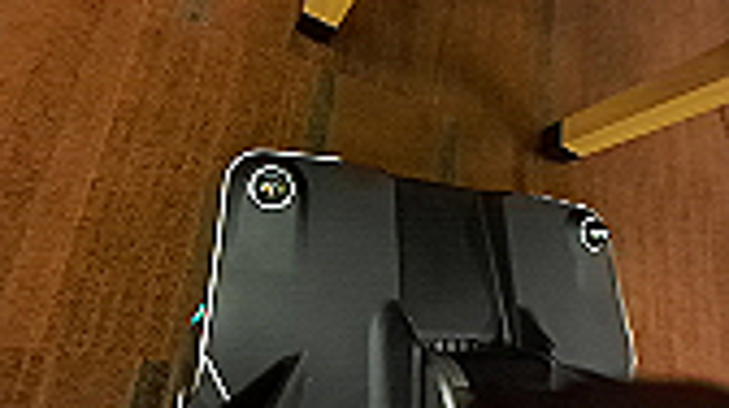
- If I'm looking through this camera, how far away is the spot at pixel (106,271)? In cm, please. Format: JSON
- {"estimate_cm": 65.3}
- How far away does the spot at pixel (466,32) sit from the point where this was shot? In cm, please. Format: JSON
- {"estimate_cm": 106.4}
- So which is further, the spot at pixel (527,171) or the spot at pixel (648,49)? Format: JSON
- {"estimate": "spot at pixel (648,49)"}
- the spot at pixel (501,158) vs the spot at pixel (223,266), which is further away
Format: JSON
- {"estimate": "spot at pixel (501,158)"}
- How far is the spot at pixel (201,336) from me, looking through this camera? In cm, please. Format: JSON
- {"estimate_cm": 42.8}
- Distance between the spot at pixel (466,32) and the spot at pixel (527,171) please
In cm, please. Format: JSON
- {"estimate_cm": 40.9}
